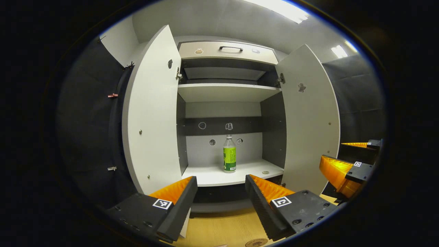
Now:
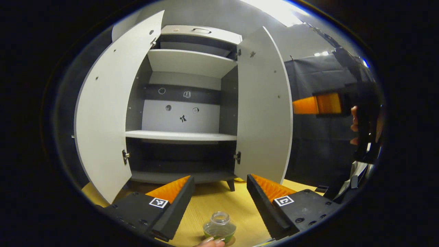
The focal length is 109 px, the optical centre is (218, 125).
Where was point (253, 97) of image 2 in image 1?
[303, 143]
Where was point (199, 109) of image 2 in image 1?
[243, 140]
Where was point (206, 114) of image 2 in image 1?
[250, 143]
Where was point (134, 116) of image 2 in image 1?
[181, 160]
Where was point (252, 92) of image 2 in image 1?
[301, 137]
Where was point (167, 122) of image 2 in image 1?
[213, 157]
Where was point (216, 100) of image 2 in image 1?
[258, 127]
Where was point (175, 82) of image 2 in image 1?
[213, 114]
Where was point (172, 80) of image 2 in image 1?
[210, 112]
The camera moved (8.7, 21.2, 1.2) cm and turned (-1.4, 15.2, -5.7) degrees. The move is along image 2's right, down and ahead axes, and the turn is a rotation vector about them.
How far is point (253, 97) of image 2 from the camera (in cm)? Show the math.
In image 1: (303, 143)
Lens distortion: too large to triangulate
Estimated depth ~ 38.5 cm
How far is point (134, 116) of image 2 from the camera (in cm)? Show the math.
In image 1: (181, 160)
Lens distortion: too large to triangulate
Estimated depth ~ 42.8 cm
